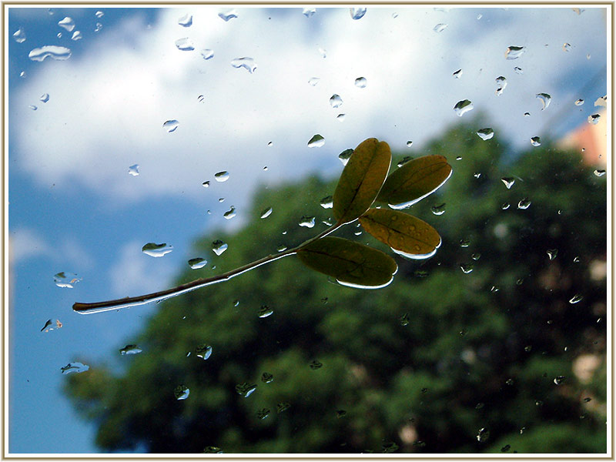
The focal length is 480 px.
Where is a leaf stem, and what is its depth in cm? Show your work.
Location: (192, 284)
Edges: (77, 312), (343, 224)
Size in pixels = sqrt((343 - 77)**2 + (312 - 224)**2) = 280 px
Physical size ~ 5.3 cm
Distance from the camera = focal length * physical size / size in pixels = 480 * 5.3 / 280 = 9.1 cm
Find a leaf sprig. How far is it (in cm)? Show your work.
Location: (349, 209)
Edges: (75, 310), (448, 178)
Size in pixels = sqrt((448 - 75)**2 + (310 - 178)**2) = 396 px
Physical size ~ 7.9 cm
Distance from the camera = focal length * physical size / size in pixels = 480 * 7.9 / 396 = 9.6 cm
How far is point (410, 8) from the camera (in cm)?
14.1
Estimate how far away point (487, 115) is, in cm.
14.4
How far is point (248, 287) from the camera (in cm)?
14.1
